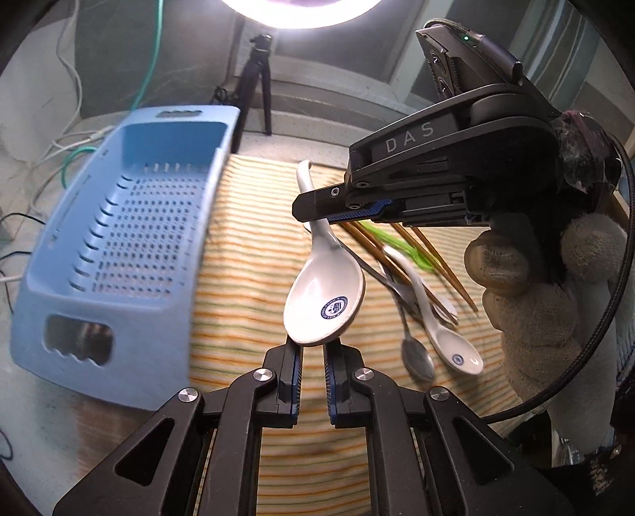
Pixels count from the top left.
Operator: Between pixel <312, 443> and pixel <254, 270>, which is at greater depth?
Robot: pixel <254, 270>
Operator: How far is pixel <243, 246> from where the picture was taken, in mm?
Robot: 232
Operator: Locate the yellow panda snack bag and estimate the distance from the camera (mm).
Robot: Yellow panda snack bag not visible.
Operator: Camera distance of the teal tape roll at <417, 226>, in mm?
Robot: Not visible.
